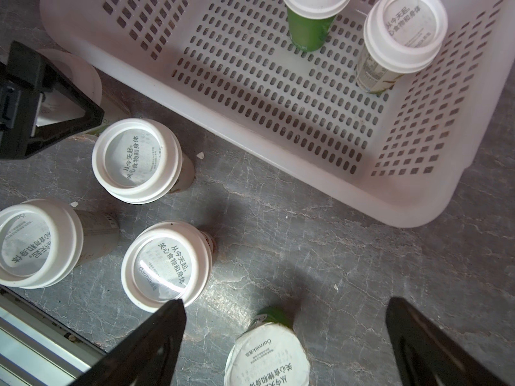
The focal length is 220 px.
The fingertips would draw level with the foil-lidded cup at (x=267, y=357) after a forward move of 4 cm.
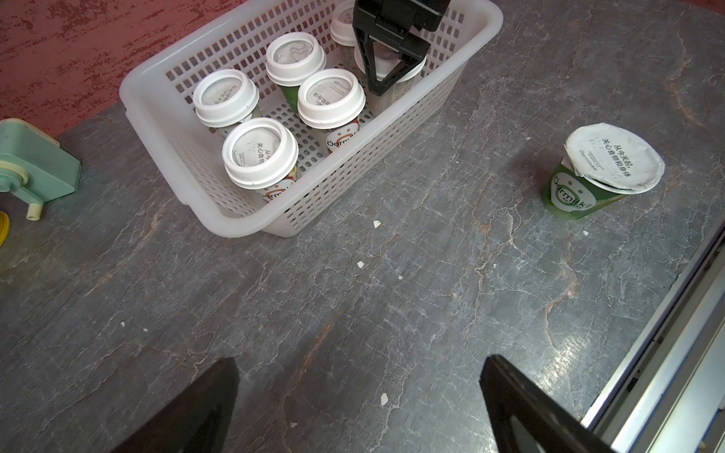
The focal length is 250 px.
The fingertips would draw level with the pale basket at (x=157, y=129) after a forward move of 19 cm.
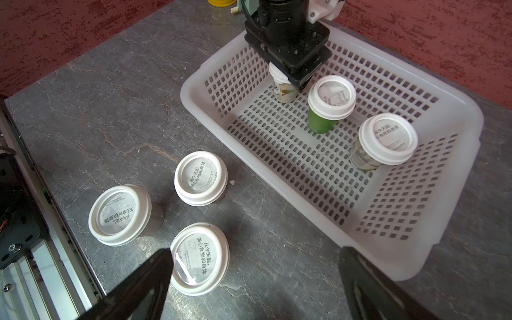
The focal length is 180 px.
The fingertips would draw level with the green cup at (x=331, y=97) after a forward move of 23 cm.
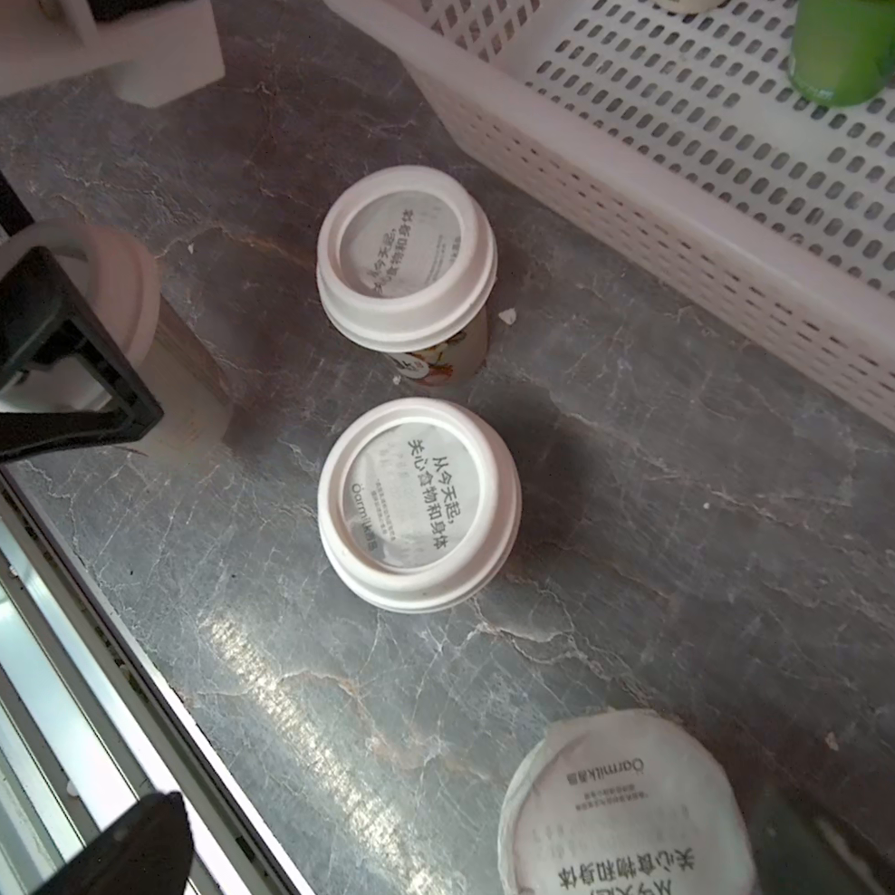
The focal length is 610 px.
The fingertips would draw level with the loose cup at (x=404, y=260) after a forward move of 19 cm.
